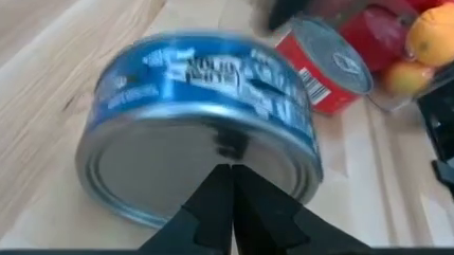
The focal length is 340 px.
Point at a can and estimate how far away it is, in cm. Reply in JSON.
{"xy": [202, 102], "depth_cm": 9.5}
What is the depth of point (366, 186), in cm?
26.0
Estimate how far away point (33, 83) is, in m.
0.162
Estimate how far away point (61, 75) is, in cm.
17.3
